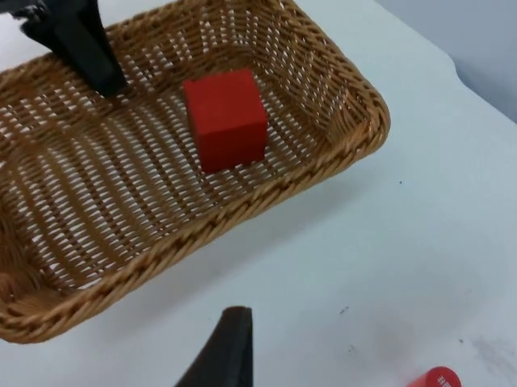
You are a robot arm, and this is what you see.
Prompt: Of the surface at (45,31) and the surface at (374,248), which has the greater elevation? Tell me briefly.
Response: The one that's higher is the surface at (45,31).

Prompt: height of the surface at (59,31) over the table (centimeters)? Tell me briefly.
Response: Relative to the table, the height of the surface at (59,31) is 22.6 centimeters.

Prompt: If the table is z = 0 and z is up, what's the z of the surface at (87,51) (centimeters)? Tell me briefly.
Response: Measured up from the table, the surface at (87,51) is at 20.8 centimeters.

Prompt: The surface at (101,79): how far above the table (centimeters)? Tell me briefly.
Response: Relative to the table, the height of the surface at (101,79) is 18.6 centimeters.

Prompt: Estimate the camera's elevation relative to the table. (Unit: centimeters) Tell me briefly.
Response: The camera is 45.1 centimeters above the table.

